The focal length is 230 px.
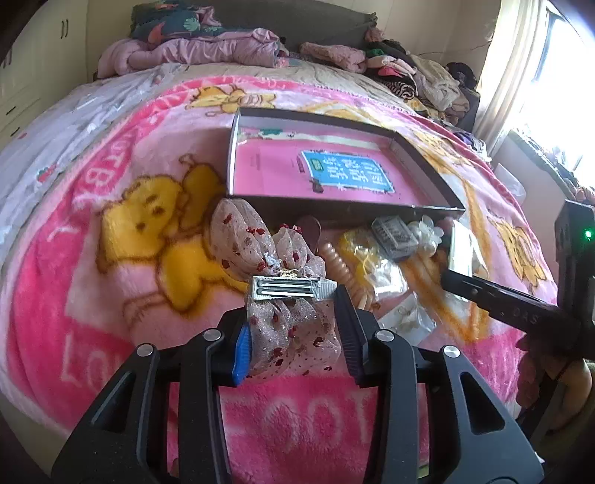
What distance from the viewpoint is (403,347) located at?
0.211 ft

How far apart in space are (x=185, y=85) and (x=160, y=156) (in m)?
0.345

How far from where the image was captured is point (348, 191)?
270 mm

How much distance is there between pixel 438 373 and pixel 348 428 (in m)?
0.113

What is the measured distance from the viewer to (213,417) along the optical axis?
0.041 meters

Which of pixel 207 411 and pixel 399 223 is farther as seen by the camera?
pixel 399 223

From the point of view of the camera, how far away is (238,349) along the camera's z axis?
7.1 centimetres

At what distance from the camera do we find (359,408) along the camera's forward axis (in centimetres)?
13.0

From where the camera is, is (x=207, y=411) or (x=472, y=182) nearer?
(x=207, y=411)

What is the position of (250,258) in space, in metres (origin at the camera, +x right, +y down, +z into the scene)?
(-0.021, 0.009, 0.102)

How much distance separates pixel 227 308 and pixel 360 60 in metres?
1.846

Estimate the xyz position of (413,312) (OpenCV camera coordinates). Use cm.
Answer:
(9.8, 6.3, 16.8)

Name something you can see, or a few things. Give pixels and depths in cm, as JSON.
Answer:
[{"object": "blanket", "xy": [112, 231], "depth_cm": 15.8}, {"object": "sheer hair bow", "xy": [286, 328], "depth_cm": 9.3}]

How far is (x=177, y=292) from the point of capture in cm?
15.0

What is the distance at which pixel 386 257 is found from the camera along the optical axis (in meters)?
0.198

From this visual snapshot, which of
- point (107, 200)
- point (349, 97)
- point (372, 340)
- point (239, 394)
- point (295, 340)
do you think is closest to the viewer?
point (372, 340)

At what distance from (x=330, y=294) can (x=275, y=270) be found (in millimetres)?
29

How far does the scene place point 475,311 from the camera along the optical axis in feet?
0.652
